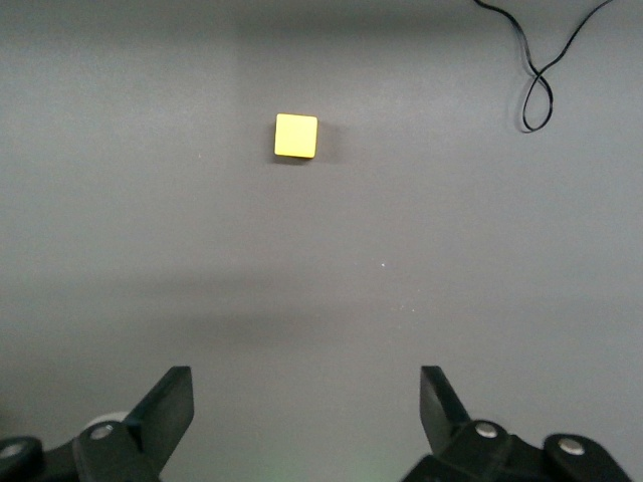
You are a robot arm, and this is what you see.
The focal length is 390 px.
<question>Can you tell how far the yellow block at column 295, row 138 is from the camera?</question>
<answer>49.0 centimetres</answer>
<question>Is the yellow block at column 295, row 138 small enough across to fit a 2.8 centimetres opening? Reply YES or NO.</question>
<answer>NO</answer>
